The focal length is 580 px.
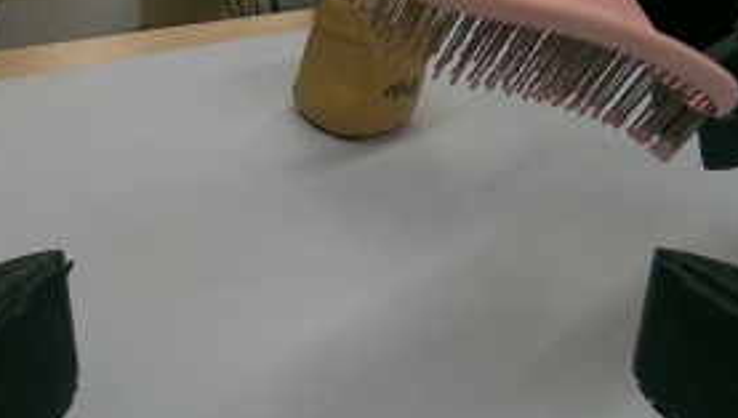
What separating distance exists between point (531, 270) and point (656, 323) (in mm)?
214

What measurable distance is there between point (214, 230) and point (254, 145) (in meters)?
0.087

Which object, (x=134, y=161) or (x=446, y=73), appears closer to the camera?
(x=134, y=161)

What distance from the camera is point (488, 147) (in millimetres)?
395

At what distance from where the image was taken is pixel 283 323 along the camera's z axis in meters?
0.229

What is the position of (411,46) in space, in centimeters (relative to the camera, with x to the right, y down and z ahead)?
(1.1, -4.6, 16.7)

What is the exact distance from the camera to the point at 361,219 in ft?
0.984

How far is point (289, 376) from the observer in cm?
20.8

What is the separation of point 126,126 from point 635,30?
272 mm

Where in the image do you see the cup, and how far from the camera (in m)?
[361,65], 0.341 m

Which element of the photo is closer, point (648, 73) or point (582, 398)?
point (648, 73)

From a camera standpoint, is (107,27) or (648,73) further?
(107,27)

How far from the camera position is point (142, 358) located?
0.199 meters

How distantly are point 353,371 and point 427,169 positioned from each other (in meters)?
0.169

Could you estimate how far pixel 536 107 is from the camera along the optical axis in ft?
1.531

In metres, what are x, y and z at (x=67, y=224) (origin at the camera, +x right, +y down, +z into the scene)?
(-0.137, 0.007, 0.249)

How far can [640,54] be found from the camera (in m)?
0.161

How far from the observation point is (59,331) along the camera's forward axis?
0.254 ft

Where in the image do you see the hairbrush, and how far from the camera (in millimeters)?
(539, 6), 147 millimeters
